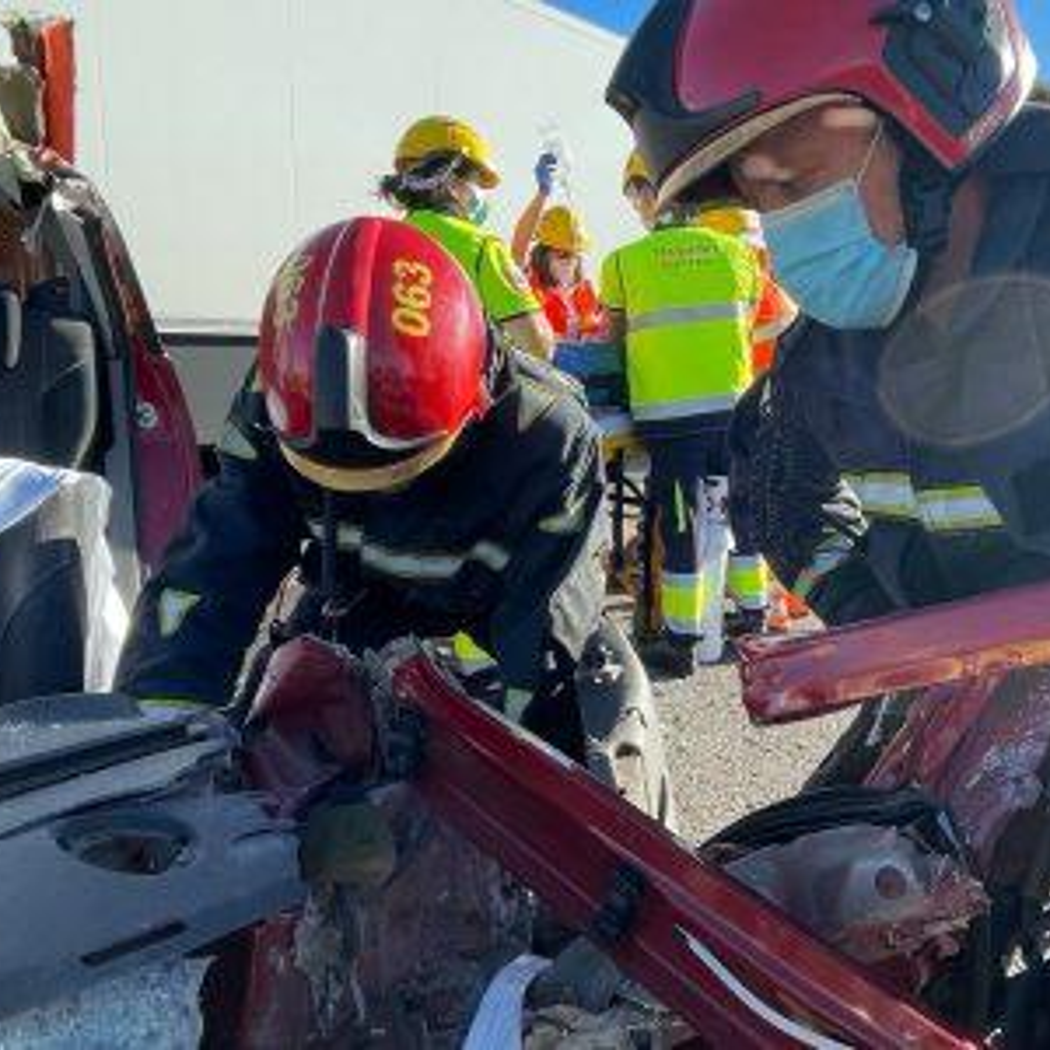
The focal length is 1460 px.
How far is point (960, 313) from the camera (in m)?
1.297
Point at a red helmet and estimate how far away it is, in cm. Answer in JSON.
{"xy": [372, 355], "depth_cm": 168.2}
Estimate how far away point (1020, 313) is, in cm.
125.7
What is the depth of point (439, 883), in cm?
107.1
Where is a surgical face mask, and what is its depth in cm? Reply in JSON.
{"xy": [841, 257], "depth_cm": 132.2}
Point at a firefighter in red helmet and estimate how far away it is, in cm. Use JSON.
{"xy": [393, 498], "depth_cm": 188.2}
